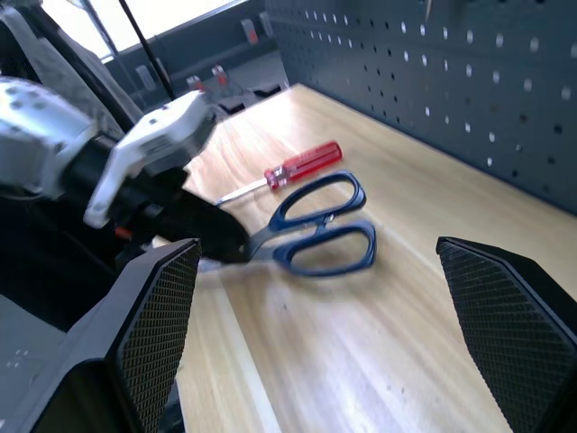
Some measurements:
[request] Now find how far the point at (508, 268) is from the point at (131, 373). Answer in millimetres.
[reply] Approximately 78 millimetres.
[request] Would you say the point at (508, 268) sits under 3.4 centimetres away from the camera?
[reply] no
